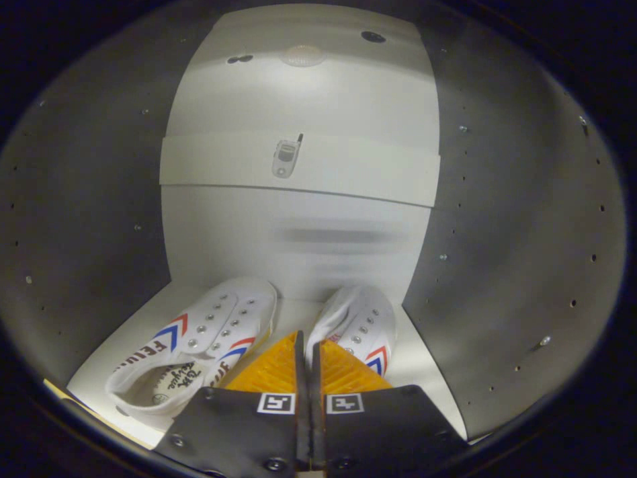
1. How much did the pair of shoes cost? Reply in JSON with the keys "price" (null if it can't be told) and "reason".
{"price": null, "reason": "No price can be seen, and a photo alone can't show what the shoes cost."}
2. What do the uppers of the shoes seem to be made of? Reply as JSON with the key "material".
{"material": "fabric, probably canvas"}
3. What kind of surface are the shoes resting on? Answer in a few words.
A plain white flat surface
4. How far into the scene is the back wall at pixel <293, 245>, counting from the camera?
25.1 centimetres.
